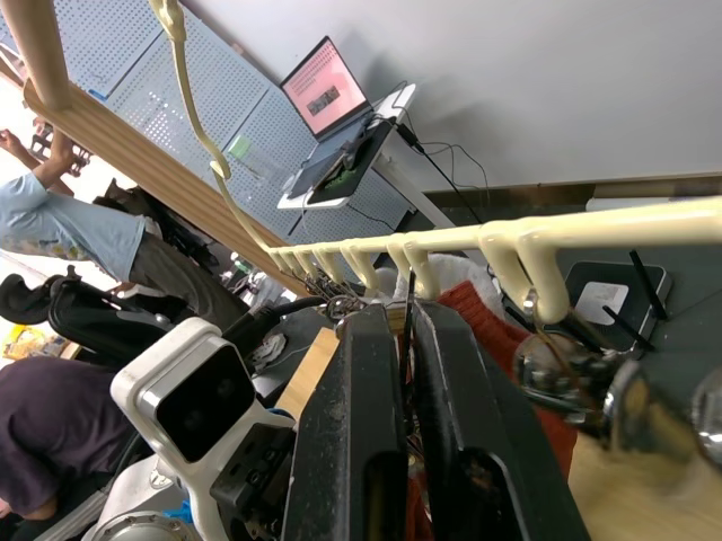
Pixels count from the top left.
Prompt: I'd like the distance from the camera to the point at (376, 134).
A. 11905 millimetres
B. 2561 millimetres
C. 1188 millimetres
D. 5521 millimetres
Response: C.

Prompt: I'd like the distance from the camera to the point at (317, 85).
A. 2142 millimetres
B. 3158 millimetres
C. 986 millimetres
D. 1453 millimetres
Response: D.

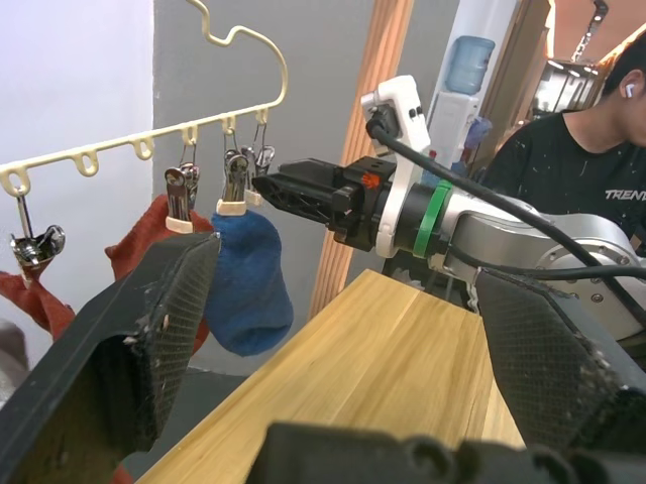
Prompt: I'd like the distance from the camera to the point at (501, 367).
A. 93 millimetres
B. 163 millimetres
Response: A.

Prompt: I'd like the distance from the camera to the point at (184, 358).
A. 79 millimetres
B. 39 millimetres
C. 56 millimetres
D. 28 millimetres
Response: A.

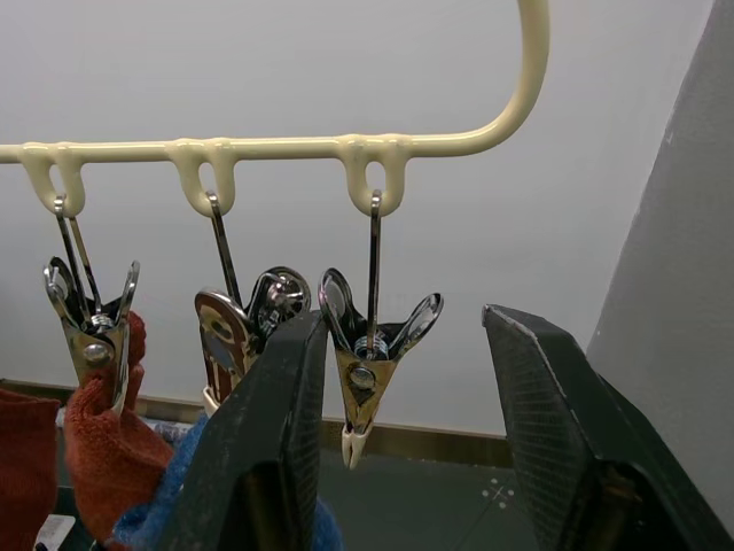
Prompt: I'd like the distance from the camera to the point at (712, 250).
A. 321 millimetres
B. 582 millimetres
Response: B.

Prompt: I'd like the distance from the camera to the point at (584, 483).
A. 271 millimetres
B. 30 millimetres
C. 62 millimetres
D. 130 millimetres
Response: C.

